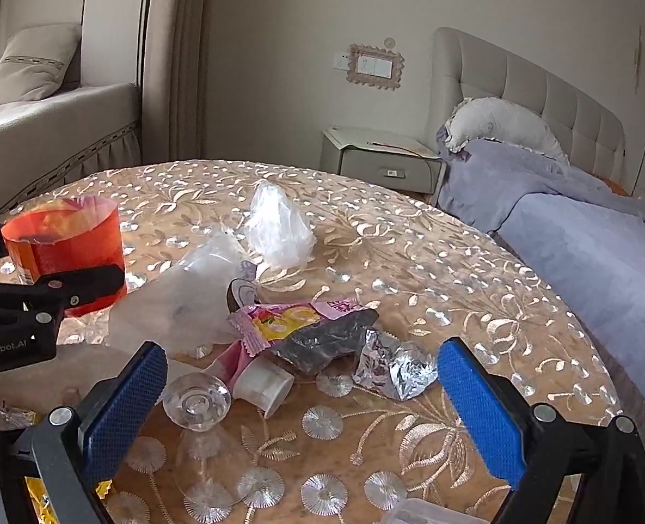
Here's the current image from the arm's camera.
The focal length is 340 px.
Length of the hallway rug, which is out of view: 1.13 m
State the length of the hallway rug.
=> 1.13 m
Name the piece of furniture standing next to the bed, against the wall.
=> A nightstand.
how far behind the pink snack wrapper at (286, 318), depth-wise, is the nightstand at (378, 164), in millimeters? Answer in a sentence.
=> That's about 1086 millimetres.
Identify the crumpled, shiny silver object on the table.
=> It is a crumpled piece of foil or foil wrapper.
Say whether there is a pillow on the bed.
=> Yes, there is.
